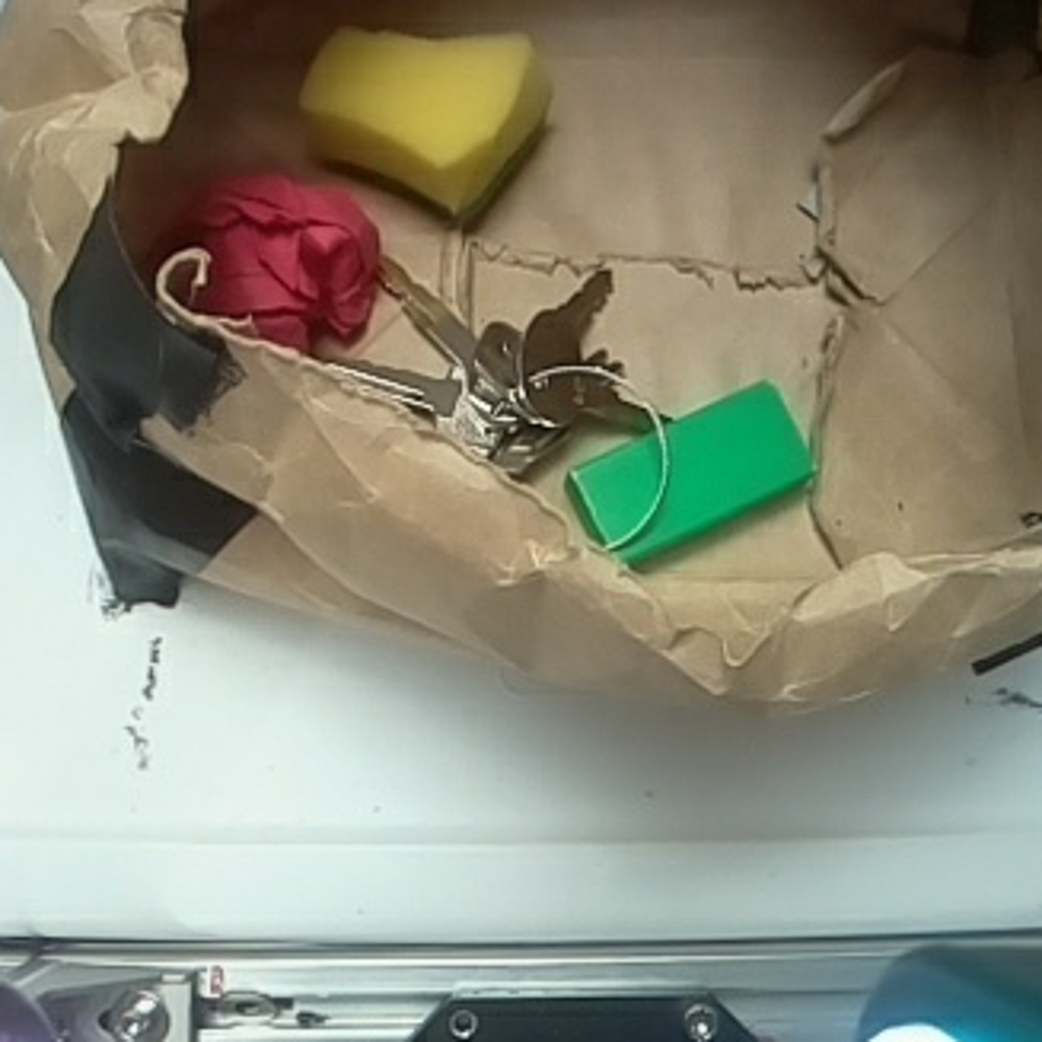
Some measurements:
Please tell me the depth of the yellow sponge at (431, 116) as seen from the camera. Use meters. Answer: 0.266 m
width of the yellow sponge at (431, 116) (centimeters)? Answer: 3.8 cm
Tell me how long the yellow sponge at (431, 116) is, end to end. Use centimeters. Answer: 5.9 cm
